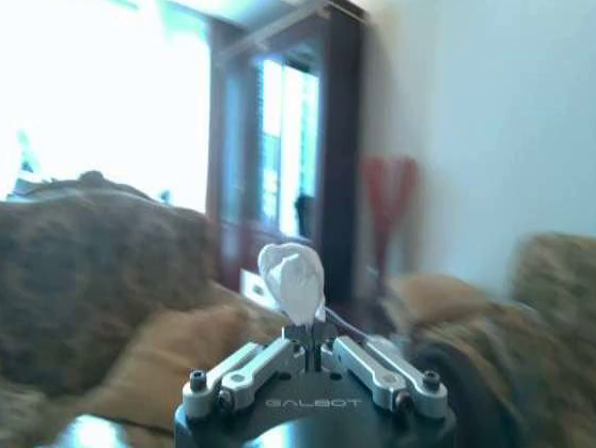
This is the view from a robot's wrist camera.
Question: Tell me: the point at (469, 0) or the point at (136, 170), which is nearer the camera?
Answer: point at (469, 0)

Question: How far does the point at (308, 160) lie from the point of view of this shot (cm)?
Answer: 258

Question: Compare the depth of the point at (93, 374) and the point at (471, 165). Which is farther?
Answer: point at (471, 165)

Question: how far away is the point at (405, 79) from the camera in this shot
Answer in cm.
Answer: 236

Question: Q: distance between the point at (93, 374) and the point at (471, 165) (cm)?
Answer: 203

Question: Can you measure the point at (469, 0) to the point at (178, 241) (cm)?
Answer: 190

